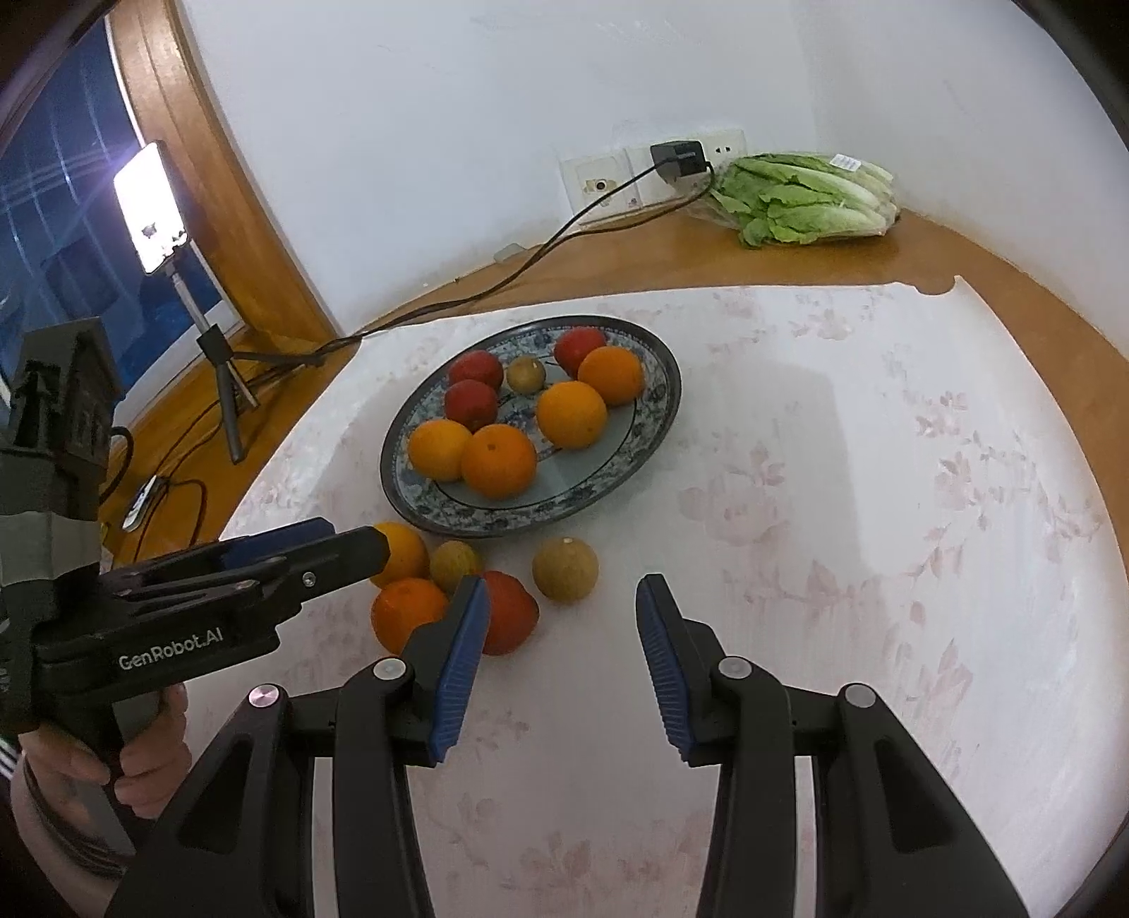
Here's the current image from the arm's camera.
[INFO] the yellow fruit near (566, 565) vs the blue patterned plate near (574, 479) farther: the blue patterned plate
[INFO] the yellow fruit near (566, 565) physical width: 2.5 cm
[INFO] the white floral cloth near (868, 492) camera depth: 15.8 cm
[INFO] camera-to-orange near (570, 412) distance: 20.1 cm
[INFO] the white floral cloth near (868, 492) to the orange near (570, 412) dist: 14.2 cm
